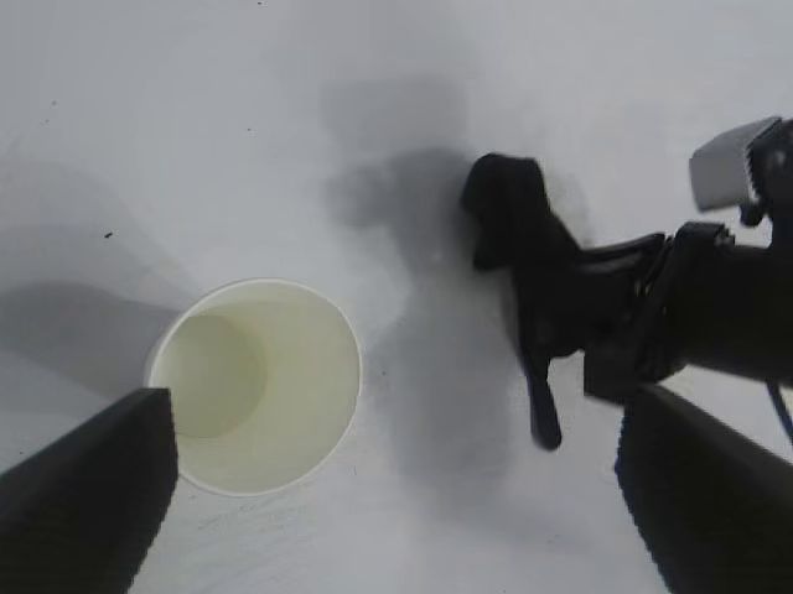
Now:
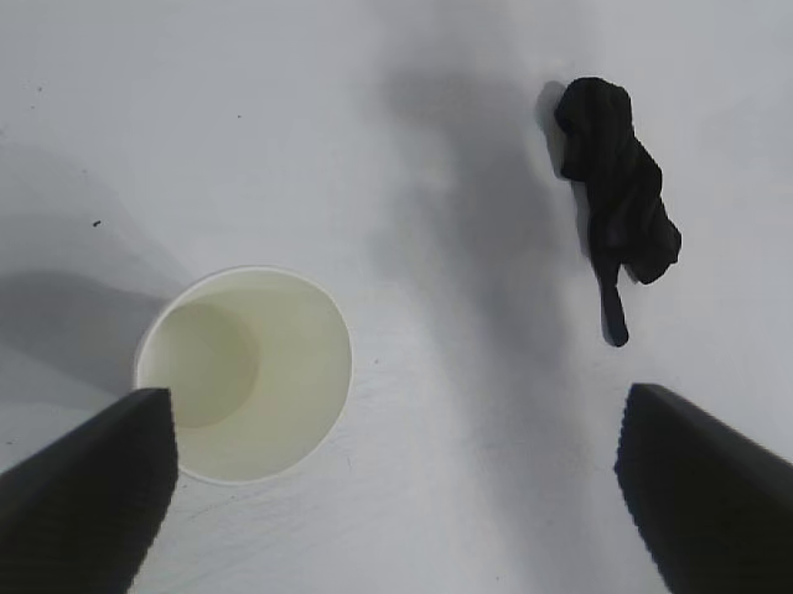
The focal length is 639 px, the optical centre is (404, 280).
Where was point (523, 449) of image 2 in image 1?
[530, 461]
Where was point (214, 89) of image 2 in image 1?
[225, 103]
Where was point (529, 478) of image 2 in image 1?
[536, 490]
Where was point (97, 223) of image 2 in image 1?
[109, 235]
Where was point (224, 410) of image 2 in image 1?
[233, 420]
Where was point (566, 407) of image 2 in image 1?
[573, 419]
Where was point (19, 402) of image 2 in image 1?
[30, 413]
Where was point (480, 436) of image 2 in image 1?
[486, 447]
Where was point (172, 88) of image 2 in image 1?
[184, 102]
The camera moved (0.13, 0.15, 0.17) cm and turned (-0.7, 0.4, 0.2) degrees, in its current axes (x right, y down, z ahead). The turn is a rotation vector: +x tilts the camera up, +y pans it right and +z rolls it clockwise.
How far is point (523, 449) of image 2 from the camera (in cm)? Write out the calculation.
Match in image 1: (530, 461)
Lens distortion: small
With the camera's turn undone = (530, 461) rotated by (0.7, -0.4, -0.2) degrees = (526, 452)
Parallax in x = 526 - 523 = 3 px, too small to triangulate
Estimated depth ~ 34.6 cm
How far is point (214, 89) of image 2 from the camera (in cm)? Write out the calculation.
Match in image 1: (225, 103)
Lens distortion: small
With the camera's turn undone = (225, 103) rotated by (0.7, -0.4, -0.2) degrees = (219, 95)
Parallax in y = 95 - 89 = 6 px, too small to triangulate
Estimated depth ~ 27.6 cm
